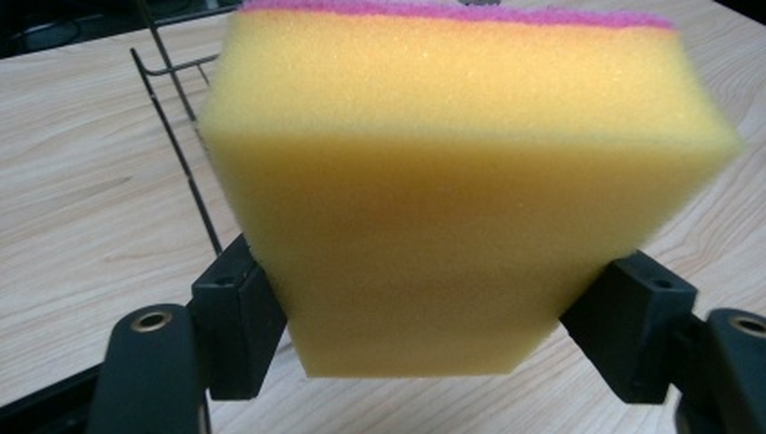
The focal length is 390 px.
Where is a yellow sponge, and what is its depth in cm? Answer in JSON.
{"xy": [461, 149], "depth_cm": 4.3}
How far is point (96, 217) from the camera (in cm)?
23.7
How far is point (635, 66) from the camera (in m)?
0.047
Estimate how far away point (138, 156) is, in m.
0.267
